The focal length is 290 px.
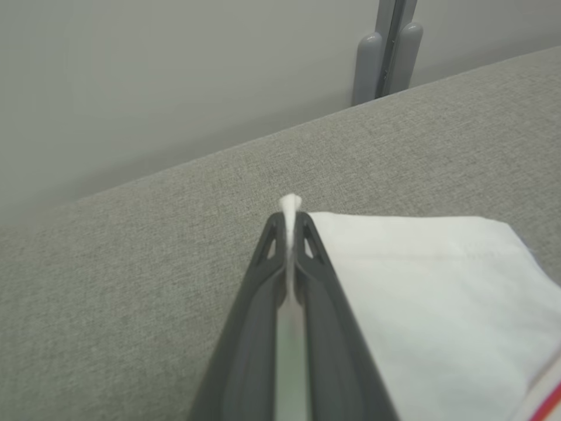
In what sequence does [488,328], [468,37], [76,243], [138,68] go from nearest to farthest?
[488,328], [76,243], [138,68], [468,37]

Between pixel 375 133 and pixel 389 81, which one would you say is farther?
pixel 389 81

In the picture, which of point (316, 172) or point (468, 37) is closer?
point (316, 172)

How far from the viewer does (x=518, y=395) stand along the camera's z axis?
0.334ft

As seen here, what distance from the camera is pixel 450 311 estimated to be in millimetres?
122

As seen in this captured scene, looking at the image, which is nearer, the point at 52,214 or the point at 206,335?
the point at 206,335

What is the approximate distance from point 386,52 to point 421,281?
1.447 ft

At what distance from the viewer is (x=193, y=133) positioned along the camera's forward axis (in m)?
0.501

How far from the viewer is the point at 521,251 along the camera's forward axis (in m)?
0.127

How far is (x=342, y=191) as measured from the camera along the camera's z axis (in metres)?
0.161

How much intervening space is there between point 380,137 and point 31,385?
8.85 inches

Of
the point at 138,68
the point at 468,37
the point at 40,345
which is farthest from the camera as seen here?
the point at 468,37

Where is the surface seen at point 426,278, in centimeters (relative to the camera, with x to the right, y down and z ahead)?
(6.8, 3.2, 13.1)

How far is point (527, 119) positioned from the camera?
0.167 metres

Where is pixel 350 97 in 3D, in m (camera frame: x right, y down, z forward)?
(0.129, -0.206, 0.509)

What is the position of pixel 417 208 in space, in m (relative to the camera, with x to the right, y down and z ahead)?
(0.072, -0.001, 0.147)

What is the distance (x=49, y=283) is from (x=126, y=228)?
1.91 inches

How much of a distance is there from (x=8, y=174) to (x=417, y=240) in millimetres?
632

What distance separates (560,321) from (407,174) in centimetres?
9.5

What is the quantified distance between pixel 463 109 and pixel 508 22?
1.487 ft

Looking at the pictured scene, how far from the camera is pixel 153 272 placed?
0.503ft

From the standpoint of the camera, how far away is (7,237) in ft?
0.625

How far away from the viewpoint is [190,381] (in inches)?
4.83
